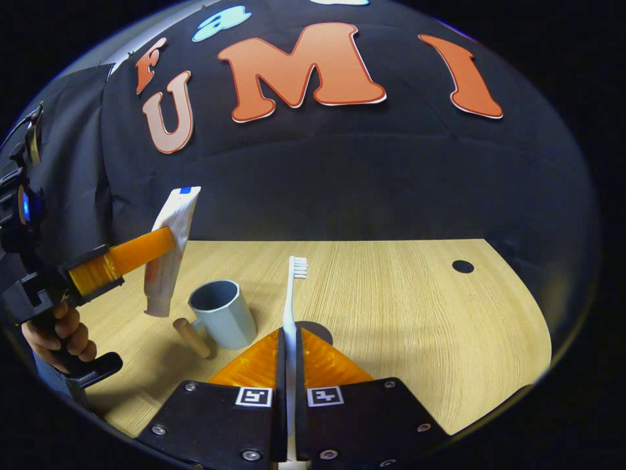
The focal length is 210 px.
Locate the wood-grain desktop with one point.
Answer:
(421, 326)

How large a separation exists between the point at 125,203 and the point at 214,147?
0.69 m

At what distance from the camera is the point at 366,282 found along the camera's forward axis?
1.158 feet

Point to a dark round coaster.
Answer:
(317, 332)

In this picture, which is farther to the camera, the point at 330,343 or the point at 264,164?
the point at 264,164

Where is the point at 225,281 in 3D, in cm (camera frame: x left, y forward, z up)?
(11.5, 25.6, -7.0)

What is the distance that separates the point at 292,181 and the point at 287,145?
9.5 centimetres

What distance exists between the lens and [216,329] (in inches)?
8.28

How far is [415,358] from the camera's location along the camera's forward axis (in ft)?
0.62

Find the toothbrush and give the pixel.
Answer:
(291, 300)

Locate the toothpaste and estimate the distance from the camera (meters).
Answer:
(172, 256), 0.181 meters

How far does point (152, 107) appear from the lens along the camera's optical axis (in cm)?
43.3

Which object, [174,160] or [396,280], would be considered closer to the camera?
[396,280]

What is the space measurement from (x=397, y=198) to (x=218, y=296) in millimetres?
400

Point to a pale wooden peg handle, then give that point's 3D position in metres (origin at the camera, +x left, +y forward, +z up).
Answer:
(192, 337), at (0.143, 0.194, -0.142)

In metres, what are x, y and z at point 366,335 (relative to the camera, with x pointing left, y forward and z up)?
(-0.075, 0.242, -0.149)

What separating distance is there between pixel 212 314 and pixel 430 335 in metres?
0.28

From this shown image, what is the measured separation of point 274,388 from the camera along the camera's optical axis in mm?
67

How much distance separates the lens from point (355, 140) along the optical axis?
0.38 meters

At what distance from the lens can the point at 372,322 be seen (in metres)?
0.26

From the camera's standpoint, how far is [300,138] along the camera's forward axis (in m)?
0.41

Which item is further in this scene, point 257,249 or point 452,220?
point 257,249
